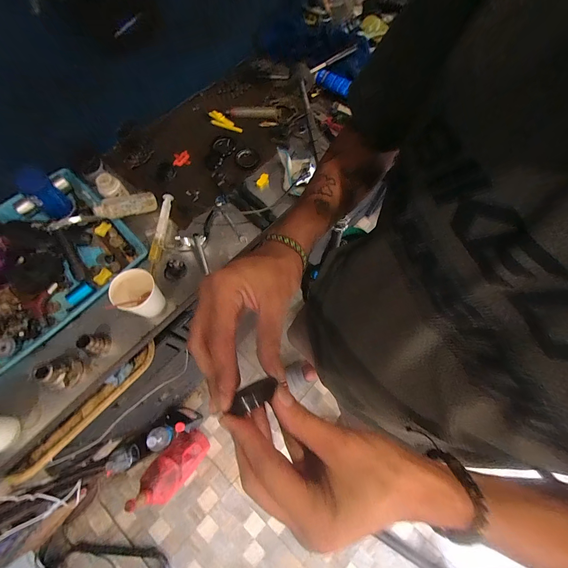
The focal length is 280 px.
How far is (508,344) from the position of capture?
17.7 cm

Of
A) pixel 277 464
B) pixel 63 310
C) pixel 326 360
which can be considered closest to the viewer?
pixel 277 464

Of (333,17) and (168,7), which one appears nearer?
(168,7)

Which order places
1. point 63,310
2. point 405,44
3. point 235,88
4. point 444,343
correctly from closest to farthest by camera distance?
point 444,343 → point 405,44 → point 63,310 → point 235,88

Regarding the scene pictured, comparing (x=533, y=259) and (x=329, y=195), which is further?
(x=329, y=195)

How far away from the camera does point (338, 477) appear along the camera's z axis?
184mm

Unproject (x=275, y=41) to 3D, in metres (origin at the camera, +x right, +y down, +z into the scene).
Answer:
(-0.023, -0.672, 0.771)

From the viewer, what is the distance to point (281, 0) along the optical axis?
0.71 meters

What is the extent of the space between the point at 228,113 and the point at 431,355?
73.7 centimetres

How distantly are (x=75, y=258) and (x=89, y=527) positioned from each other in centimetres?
121.8

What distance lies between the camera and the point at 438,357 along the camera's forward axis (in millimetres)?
225

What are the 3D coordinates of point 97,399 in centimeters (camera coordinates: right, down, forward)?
(-38.4, 23.9, 57.3)

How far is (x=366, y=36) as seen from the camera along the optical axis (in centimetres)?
80.9

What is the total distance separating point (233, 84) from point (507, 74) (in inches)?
30.07

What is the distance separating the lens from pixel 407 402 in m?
0.28

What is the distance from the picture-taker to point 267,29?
74.1cm

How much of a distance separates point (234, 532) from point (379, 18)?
1910 mm

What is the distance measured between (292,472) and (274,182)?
60.8cm

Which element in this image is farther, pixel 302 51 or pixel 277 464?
pixel 302 51

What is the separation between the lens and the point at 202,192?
25.00 inches

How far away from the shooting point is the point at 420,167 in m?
0.20

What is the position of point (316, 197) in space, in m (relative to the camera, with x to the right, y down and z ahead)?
(0.036, -0.097, 0.311)

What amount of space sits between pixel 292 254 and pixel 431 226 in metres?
0.12
